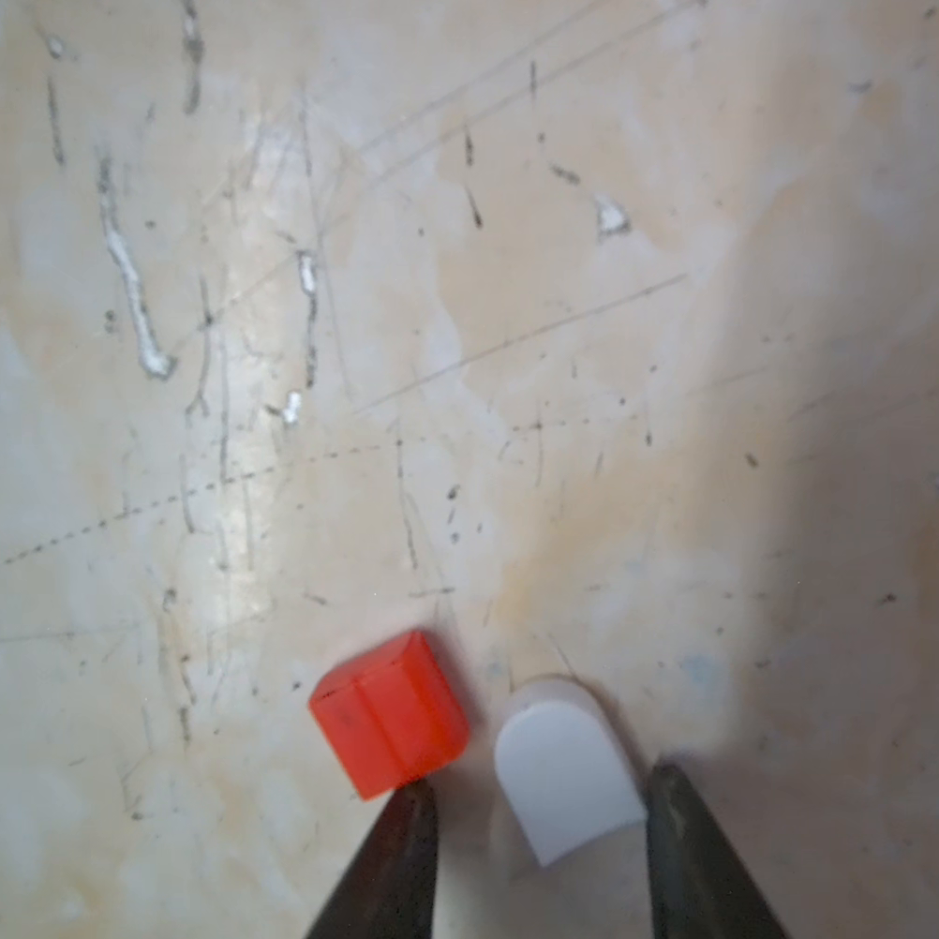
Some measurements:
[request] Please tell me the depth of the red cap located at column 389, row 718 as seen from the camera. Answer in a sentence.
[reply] The z-distance from the camera to the red cap located at column 389, row 718 is 3 inches.
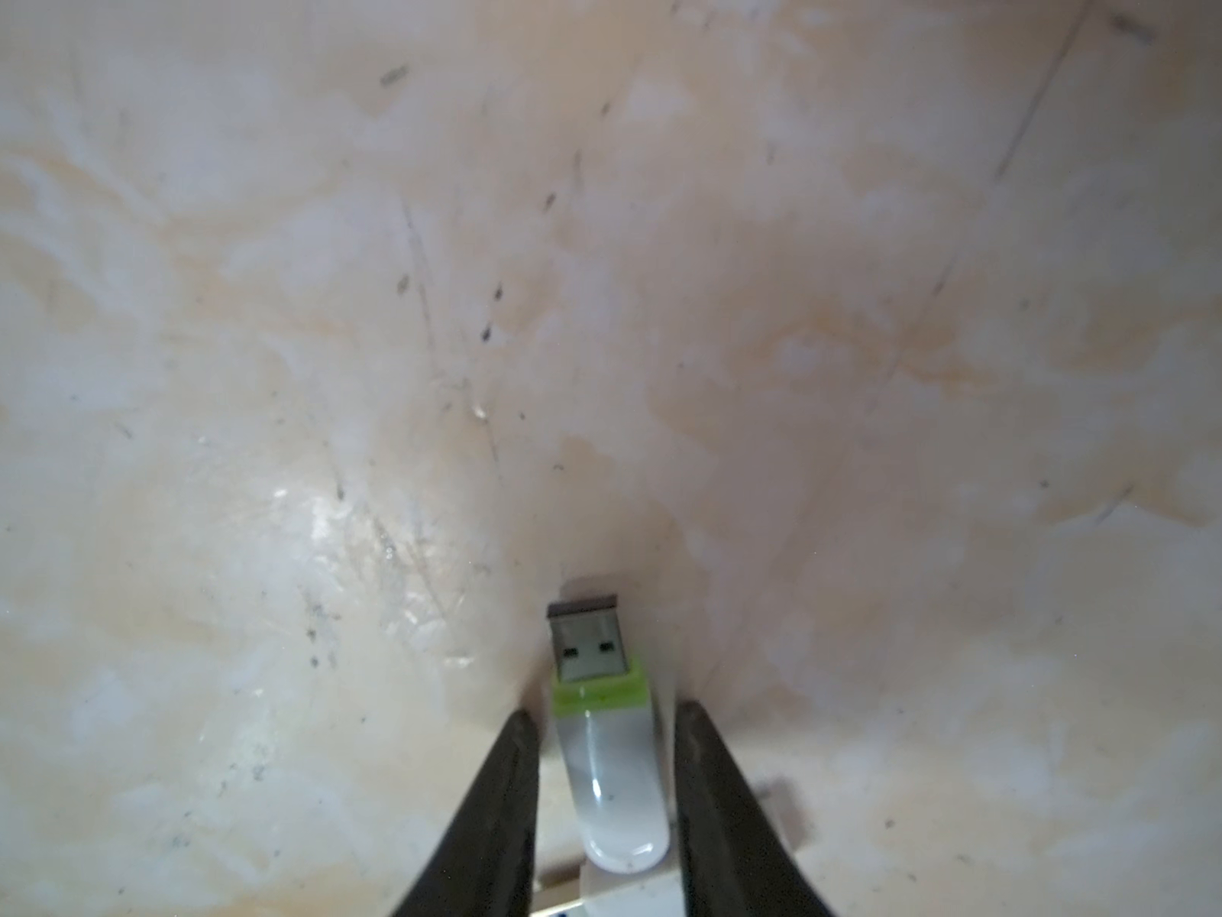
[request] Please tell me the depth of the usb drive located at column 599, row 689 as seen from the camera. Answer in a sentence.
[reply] The z-distance from the camera to the usb drive located at column 599, row 689 is 3 inches.
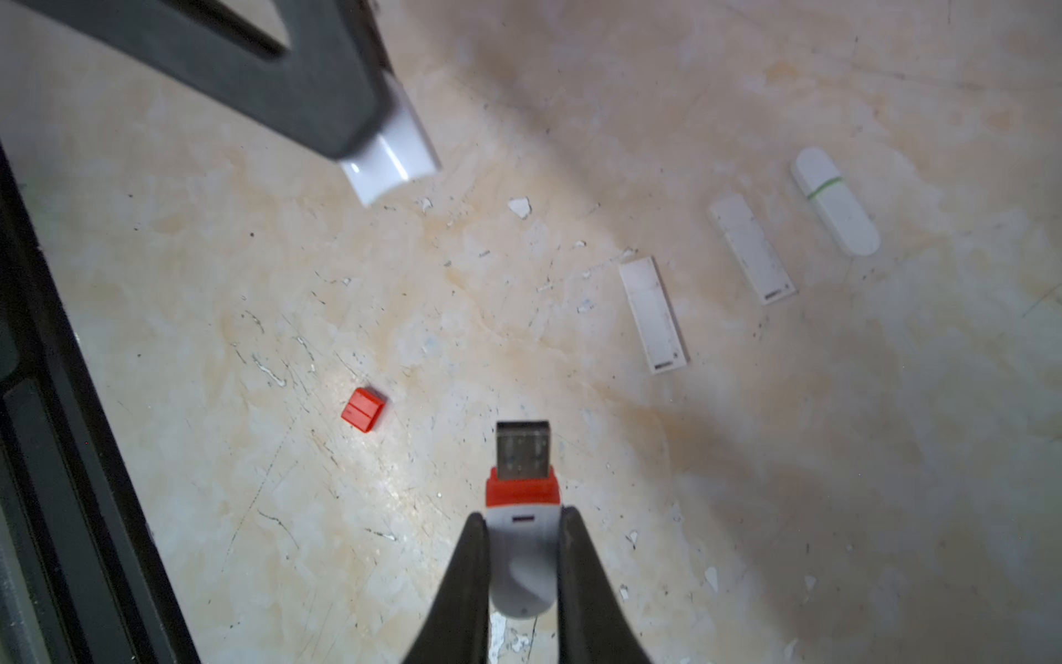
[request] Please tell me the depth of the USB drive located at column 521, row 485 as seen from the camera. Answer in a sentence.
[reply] The z-distance from the camera to the USB drive located at column 521, row 485 is 4 inches.
